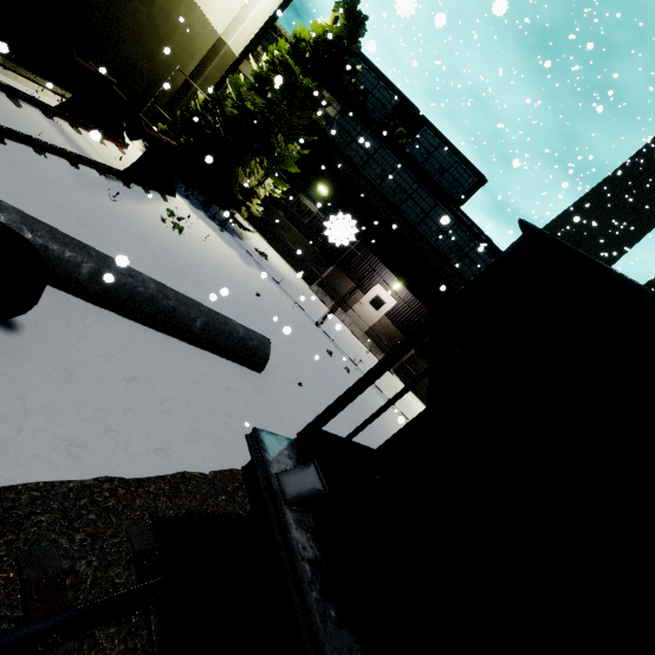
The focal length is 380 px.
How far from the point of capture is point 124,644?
2898 mm

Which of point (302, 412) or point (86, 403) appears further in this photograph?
point (302, 412)

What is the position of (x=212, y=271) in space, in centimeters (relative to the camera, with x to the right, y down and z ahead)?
(-317, -154, 1021)

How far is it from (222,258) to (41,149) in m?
5.32

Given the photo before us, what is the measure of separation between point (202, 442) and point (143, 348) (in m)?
1.71

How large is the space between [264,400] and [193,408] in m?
1.98

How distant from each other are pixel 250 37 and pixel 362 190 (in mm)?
7966

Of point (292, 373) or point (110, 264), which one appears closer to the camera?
point (110, 264)

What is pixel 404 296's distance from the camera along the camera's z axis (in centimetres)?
2087

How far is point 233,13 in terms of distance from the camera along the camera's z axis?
1407 centimetres

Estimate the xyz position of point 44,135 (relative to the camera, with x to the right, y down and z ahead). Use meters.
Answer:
(-6.26, -4.24, 7.93)

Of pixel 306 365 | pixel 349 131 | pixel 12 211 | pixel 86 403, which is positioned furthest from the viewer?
pixel 349 131

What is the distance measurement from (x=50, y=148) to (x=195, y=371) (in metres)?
5.75

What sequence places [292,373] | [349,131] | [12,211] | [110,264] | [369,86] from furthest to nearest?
[369,86] > [349,131] > [292,373] > [110,264] > [12,211]

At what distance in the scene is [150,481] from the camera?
163 inches

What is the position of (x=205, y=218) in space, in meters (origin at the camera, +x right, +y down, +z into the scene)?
(-4.50, -4.02, 13.56)

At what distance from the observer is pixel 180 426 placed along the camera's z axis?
200 inches

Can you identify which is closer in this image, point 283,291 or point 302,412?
point 302,412

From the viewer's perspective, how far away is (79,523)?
3247 mm

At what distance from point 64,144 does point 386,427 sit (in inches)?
452

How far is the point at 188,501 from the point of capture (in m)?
4.28

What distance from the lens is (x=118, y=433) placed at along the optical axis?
4264 mm

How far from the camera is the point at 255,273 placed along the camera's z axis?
13.4 metres
